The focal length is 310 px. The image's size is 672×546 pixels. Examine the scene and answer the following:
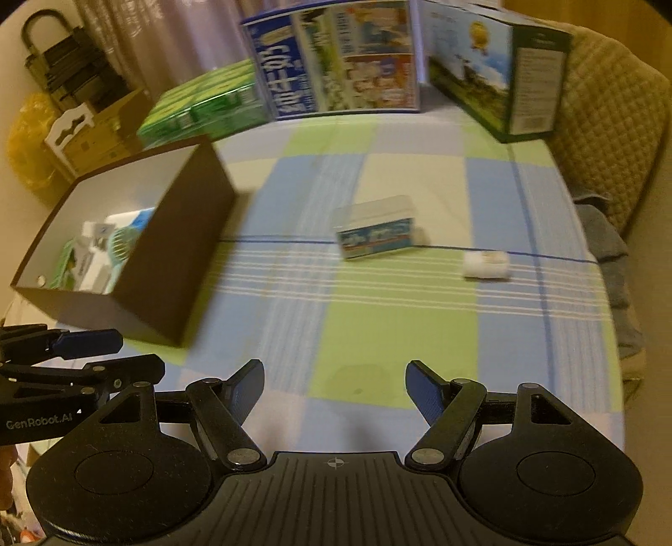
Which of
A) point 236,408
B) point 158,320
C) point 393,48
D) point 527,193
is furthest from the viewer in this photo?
point 393,48

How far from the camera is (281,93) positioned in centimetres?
48.8

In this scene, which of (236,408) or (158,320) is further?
(158,320)

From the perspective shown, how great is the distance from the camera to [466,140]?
0.424 m

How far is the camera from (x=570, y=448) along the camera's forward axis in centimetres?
5.0

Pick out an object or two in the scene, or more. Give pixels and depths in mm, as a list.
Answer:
- brown storage box (168, 269): 301 mm
- green carton pack (201, 109): 487 mm
- blue label (380, 233): 307 mm

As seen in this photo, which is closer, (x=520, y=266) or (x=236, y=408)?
(x=236, y=408)

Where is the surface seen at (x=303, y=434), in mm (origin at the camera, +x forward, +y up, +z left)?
(253, -125, 29)

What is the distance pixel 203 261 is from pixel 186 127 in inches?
13.51

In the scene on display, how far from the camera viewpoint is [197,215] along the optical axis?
0.345 meters

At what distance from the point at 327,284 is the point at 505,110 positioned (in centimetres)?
36.3

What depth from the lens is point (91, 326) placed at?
339mm

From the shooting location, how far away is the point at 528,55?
0.896ft

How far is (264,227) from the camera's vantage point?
0.395 meters

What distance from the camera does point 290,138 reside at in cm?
50.1

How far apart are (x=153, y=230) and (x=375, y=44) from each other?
16.61 inches

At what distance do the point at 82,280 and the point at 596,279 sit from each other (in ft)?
2.480

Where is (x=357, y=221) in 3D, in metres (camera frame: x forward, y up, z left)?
(0.300, 0.067, -0.020)
